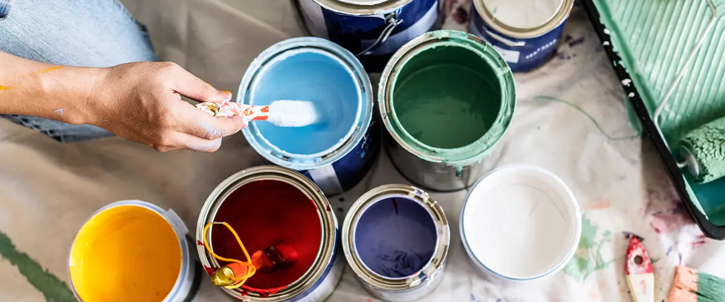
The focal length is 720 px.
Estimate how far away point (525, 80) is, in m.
0.94
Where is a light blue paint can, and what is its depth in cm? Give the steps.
Position in the image: (330, 95)
Edge pixels: (278, 43), (354, 185)
Size in pixels = sqrt((354 - 278)^2 + (185 - 43)^2) = 161 px
Physical size: about 18.7 cm
Distance from the camera = focal length * physical size / size in pixels = 720 * 18.7 / 161 = 83.6 cm
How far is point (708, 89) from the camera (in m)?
0.86
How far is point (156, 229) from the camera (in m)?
0.86
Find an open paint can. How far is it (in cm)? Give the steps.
Position in the image: (446, 109)
Edge pixels: (438, 189), (453, 30)
Size in pixels = sqrt((453 - 438)^2 + (189 - 30)^2) = 160 px
Physical size: about 19.3 cm
Distance from the camera = focal length * physical size / size in pixels = 720 * 19.3 / 160 = 86.8 cm
